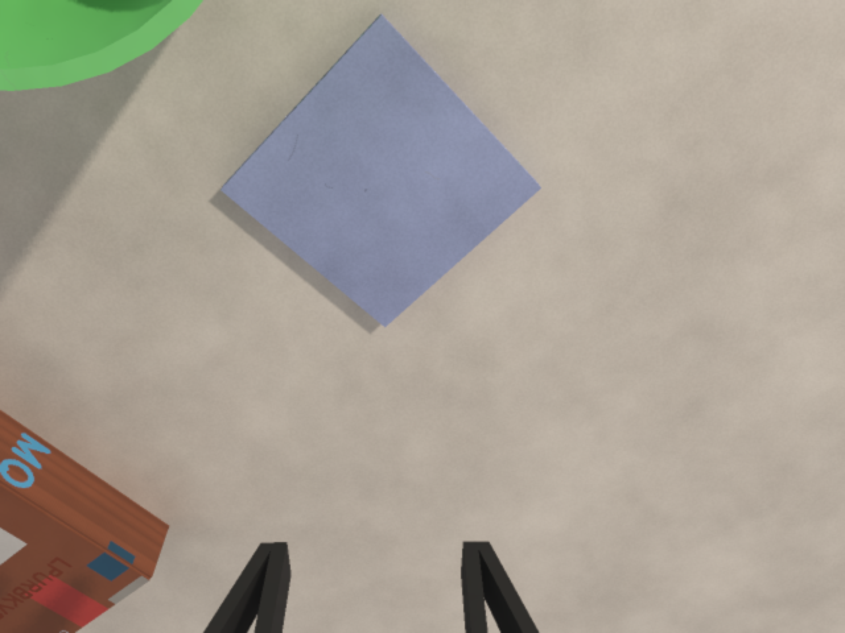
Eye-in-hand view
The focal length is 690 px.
Does the tile at (380, 176) lie closer than 200 mm to the tips of the claw?
yes
Should you shift left or right to be lined up with the spot at (444, 612)?
right
Measure how far the spot at (314, 559) is from the gripper's fingertips.
209 mm
How far must I push the gripper forward so the fingertips line up with the spot at (444, 612)?
128 mm
Is the tool tip left of the spot at (773, 551)?
yes
How far forward, along the gripper's axis, is the spot at (773, 551) from the tips of the jaws?
135 mm
